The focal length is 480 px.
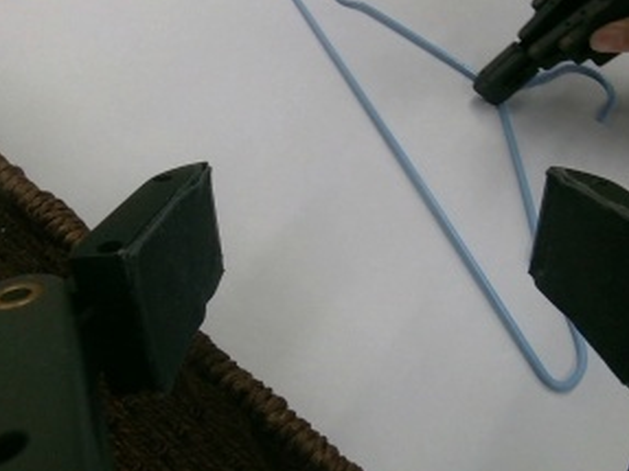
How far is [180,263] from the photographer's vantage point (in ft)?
0.305

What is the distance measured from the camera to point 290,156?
29.6cm

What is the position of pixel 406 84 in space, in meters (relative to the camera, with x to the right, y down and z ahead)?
(0.067, -0.110, 0.340)

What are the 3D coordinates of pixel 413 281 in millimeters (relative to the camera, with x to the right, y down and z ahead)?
(54, 25, 255)

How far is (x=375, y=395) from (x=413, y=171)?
142 mm

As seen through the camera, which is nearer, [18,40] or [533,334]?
[533,334]

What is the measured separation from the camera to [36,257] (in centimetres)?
24.0

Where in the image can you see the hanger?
[430, 204]

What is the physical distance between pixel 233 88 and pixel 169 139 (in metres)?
0.059

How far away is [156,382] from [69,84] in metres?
0.293

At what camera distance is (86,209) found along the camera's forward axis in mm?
265

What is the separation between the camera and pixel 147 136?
296 mm

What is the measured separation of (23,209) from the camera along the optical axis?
13.0 cm

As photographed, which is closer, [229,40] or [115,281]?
[115,281]

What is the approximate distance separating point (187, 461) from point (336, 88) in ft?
0.810

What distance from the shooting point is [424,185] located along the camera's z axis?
29.1 centimetres

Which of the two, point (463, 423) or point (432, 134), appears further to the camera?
point (432, 134)

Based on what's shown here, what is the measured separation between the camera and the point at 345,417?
0.704 ft
